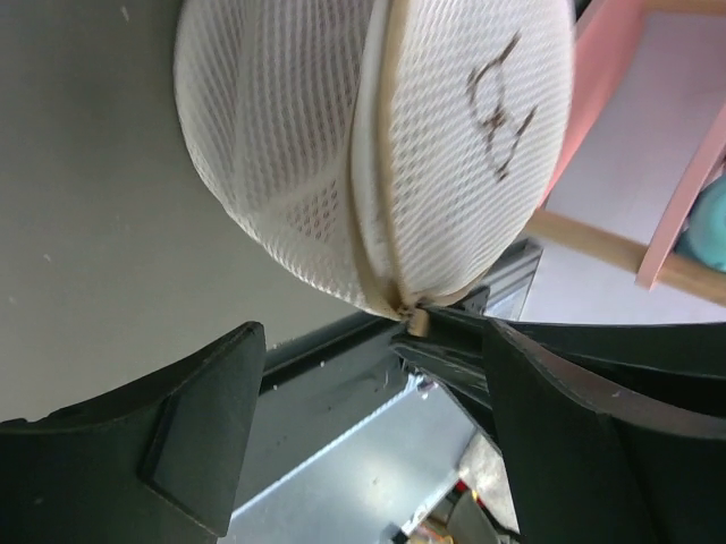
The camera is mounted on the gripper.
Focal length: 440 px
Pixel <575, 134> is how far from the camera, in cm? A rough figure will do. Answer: 59 centimeters
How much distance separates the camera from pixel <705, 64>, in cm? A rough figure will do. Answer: 58 centimeters
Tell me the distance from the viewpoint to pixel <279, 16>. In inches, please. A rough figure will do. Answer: 5 inches
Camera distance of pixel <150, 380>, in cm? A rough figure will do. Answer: 9 centimeters
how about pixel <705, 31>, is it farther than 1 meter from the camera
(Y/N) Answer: N
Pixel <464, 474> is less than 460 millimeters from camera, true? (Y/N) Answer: N
